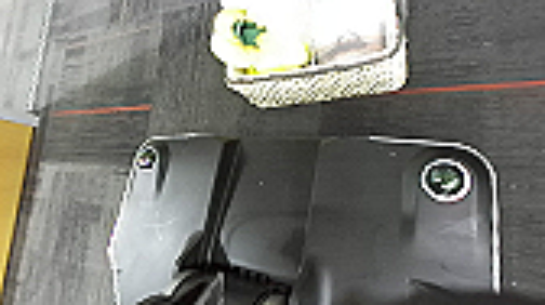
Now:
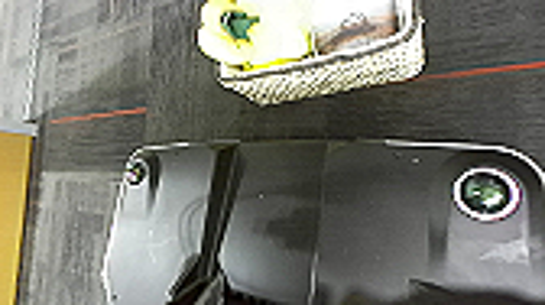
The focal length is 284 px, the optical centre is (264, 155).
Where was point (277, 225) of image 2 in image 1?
[274, 207]
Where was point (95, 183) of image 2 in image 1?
[95, 175]
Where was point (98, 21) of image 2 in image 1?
[109, 21]
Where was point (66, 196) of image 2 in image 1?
[64, 186]
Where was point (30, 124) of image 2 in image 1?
[33, 115]
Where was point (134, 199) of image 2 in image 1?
[144, 182]
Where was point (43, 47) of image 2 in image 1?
[52, 42]
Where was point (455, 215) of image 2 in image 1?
[422, 197]
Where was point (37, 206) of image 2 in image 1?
[33, 196]
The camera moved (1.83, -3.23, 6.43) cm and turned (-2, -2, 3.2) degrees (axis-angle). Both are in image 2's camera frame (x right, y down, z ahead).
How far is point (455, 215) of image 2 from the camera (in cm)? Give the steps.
In image 1: (422, 197)
Lens distortion: small
Corrected for the turn = (422, 197) rotated by (2, 2, -3.2) degrees = (436, 178)
Disparity in y = 178 - 215 = -37 px
Pixels from centre = 178 - 155 = 23 px
Depth = (focal length * move down - pixels from centre * move ahead) / disparity = (284 * (-3.23) - 23 * 6.43) / (-37) = (-917.32 - 147.89) / (-37) = -1065.21 / (-37) = 28.8 cm
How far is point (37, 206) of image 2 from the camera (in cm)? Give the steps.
In image 1: (33, 196)
Lens distortion: small
Corrected for the turn = (33, 196) rotated by (2, 2, -3.2) degrees = (52, 197)
Disparity in x = 52 - 37 = 15 px
Pixels from centre = 52 - 264 = -212 px
Depth = (focal length * move right - pixels from centre * move ahead) / disparity = (284 * 1.83 - (-212) * 6.43) / 15 = (519.72 - (-1363.16)) / 15 = 1882.88 / 15 = 125.5 cm
